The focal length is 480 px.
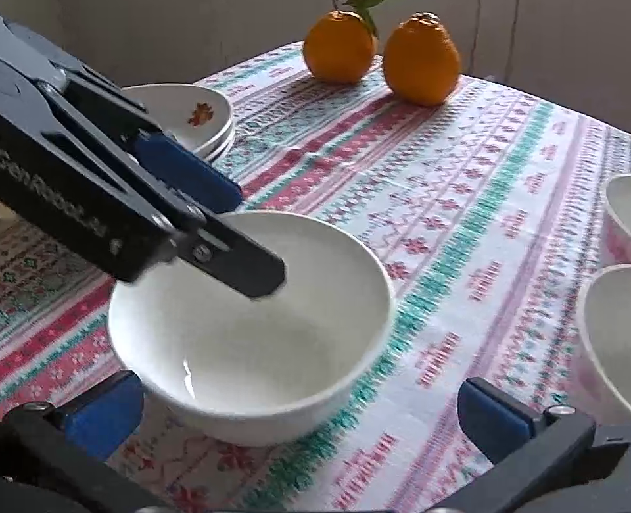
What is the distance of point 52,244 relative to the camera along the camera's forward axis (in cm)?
29.3

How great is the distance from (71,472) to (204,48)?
4.935 ft

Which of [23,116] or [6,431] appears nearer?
[6,431]

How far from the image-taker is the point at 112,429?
0.106m

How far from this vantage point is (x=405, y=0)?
1010 mm

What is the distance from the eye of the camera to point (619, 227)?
22.8 cm

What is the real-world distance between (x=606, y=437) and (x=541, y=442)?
17 mm

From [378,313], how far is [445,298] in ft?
0.297

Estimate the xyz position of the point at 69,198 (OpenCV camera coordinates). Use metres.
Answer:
(-0.059, -0.014, 0.108)

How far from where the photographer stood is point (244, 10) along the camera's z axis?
1231 millimetres

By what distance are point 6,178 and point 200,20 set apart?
142.5 centimetres

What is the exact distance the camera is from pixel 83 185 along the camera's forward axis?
0.352ft

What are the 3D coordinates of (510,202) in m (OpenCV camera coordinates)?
(0.144, -0.040, 0.340)

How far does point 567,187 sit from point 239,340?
29.8 cm

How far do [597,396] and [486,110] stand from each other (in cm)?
37.3

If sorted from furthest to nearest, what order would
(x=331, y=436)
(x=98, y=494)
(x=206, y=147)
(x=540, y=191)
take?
1. (x=540, y=191)
2. (x=206, y=147)
3. (x=331, y=436)
4. (x=98, y=494)

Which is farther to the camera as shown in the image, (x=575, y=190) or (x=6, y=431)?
(x=575, y=190)

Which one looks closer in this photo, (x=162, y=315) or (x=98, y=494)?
(x=98, y=494)

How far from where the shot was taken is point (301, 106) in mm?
459

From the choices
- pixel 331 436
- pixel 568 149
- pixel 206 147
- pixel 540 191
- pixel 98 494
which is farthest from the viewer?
pixel 568 149

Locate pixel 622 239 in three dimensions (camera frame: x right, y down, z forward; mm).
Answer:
(166, -10, 228)

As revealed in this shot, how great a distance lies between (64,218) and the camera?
109mm

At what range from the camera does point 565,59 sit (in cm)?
89.8
